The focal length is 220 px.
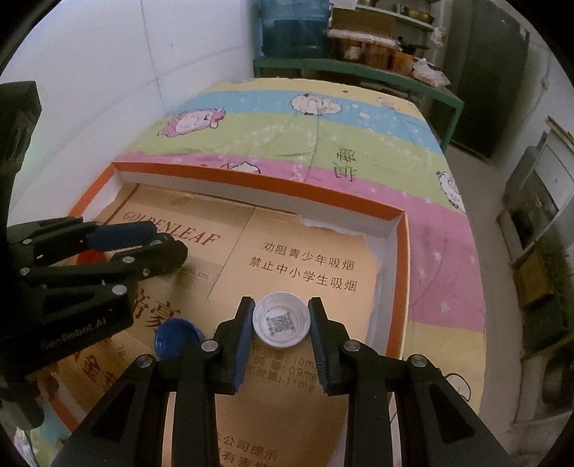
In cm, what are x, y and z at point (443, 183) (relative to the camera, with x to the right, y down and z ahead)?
(19.2, -7.4, 20.6)

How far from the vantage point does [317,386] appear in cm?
10.3

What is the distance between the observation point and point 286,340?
0.357 feet

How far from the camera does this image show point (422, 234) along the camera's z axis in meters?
0.164

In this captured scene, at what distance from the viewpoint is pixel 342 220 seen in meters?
0.156

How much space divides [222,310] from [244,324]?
4.2cm

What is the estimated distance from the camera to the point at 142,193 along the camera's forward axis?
7.67 inches

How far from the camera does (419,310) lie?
0.129 m

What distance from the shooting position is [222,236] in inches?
6.33

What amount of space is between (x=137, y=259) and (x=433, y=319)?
193 millimetres

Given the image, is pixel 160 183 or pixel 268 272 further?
pixel 160 183

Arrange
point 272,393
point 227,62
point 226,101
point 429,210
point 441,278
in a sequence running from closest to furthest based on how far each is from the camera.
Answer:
point 272,393, point 441,278, point 429,210, point 226,101, point 227,62

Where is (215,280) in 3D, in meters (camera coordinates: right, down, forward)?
(-0.044, 0.023, 0.140)

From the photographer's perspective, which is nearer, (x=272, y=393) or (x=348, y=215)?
(x=272, y=393)

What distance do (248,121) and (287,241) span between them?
0.709ft

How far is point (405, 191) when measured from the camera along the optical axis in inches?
7.64

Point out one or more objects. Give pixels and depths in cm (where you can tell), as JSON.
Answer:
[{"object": "tray", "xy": [401, 273], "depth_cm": 11.6}, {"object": "white cap", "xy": [281, 324], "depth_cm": 11.0}, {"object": "red cap", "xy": [88, 257]}, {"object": "blue cap", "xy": [176, 338], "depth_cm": 10.8}]
